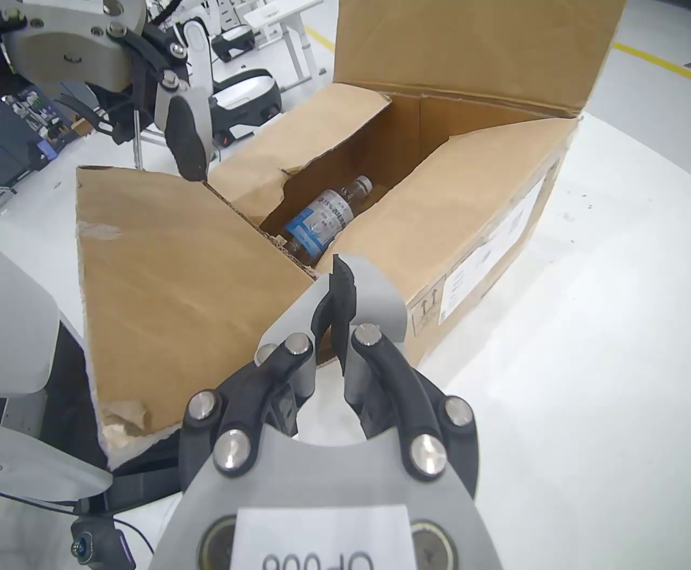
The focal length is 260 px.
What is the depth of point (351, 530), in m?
0.047
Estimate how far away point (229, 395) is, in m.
0.075
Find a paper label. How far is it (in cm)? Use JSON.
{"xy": [358, 537], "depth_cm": 4.6}
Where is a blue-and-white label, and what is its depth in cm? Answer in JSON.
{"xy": [317, 224], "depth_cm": 35.8}
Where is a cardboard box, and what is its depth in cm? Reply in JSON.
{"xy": [456, 106], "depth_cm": 24.6}
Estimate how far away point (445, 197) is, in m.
0.196
